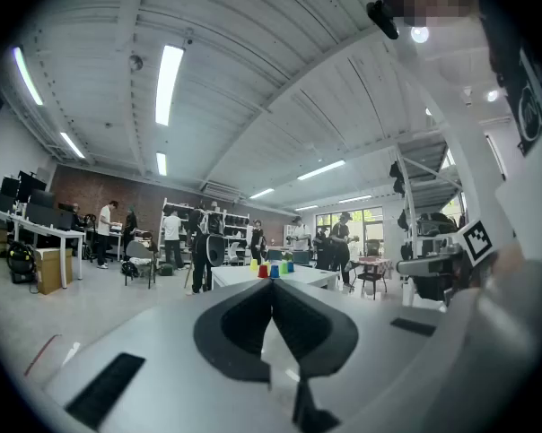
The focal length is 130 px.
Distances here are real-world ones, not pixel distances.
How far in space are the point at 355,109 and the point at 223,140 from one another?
2434 millimetres

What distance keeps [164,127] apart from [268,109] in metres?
2.052

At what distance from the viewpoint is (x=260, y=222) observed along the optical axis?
454.4cm

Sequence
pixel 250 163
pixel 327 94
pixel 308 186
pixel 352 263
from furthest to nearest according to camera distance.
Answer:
pixel 308 186 → pixel 250 163 → pixel 352 263 → pixel 327 94

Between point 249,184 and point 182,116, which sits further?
point 249,184

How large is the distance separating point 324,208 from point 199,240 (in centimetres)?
480.1

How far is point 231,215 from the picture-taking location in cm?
478.7

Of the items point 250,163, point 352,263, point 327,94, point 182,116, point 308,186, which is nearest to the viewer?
point 327,94

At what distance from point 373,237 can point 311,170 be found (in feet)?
13.240

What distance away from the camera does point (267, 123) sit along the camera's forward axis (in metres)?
2.047

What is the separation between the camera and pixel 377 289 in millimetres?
2293

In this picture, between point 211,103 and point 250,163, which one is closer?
point 211,103

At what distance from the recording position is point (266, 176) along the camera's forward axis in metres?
4.032

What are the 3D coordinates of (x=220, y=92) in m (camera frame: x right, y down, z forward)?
(-0.708, -1.738, 1.436)

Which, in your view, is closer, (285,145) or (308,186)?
(285,145)

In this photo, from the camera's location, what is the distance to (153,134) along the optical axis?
6.614 ft

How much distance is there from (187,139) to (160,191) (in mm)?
2670

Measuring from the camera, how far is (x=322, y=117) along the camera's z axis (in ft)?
6.009

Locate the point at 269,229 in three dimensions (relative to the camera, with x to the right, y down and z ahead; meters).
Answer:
(-0.053, 0.550, 5.498)

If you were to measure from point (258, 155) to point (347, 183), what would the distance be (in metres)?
3.024

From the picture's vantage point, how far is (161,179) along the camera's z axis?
12.693 ft

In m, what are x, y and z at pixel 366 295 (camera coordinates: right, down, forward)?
(1.788, 1.485, 2.033)

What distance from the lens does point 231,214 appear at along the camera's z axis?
188.88 inches
